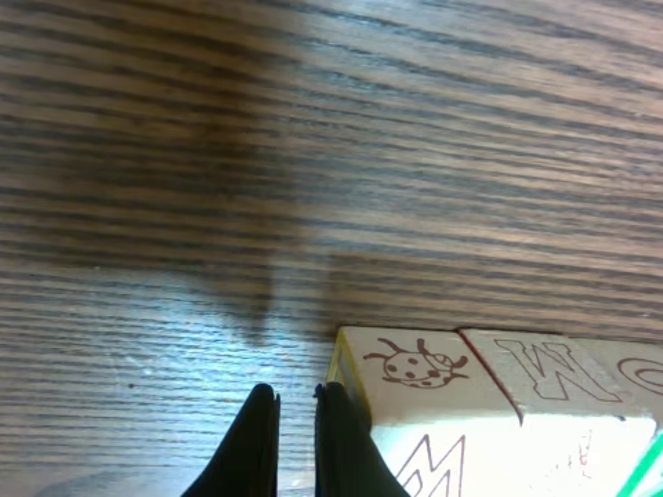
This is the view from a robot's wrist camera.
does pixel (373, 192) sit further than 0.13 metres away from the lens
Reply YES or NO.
NO.
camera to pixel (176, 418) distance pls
~11.1 centimetres.
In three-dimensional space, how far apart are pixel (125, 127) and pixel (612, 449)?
~11.7 centimetres.
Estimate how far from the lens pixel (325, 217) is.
~9.5 centimetres.
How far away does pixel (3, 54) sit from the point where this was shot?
~7.0 centimetres.
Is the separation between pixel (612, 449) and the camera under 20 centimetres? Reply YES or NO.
YES.
